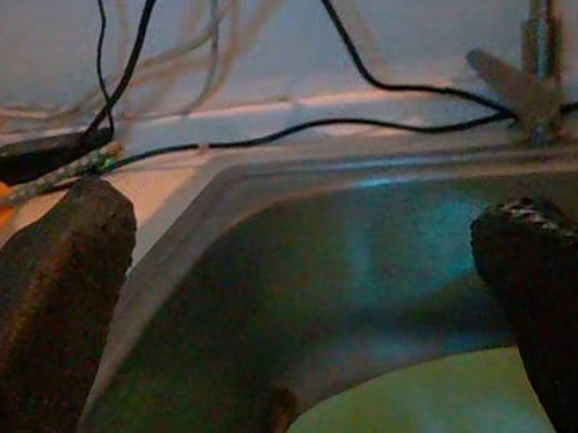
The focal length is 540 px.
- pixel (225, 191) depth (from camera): 43.5 centimetres
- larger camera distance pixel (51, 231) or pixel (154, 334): pixel (154, 334)
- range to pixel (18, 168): 53.2 centimetres
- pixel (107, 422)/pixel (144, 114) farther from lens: pixel (144, 114)
